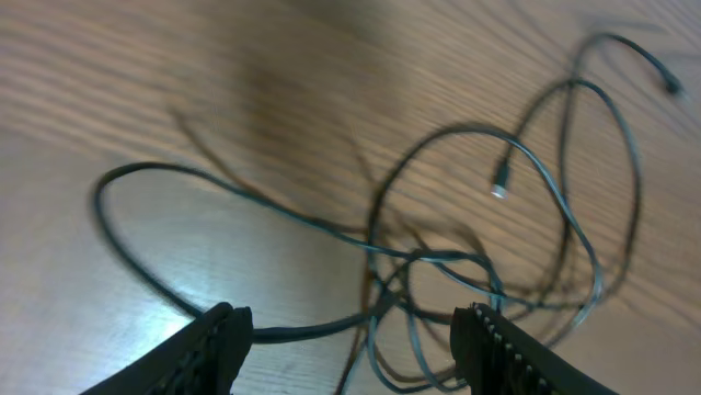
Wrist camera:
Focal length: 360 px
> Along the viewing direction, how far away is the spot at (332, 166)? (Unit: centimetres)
26.6 centimetres.
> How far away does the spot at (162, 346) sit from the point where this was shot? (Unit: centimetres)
6.9 centimetres.
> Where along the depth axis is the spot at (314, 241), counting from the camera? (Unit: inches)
10.4 inches.
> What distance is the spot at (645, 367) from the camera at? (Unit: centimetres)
36.7 centimetres.
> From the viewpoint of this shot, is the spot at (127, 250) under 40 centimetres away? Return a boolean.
True
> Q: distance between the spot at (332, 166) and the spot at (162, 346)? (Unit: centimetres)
20.6 centimetres.
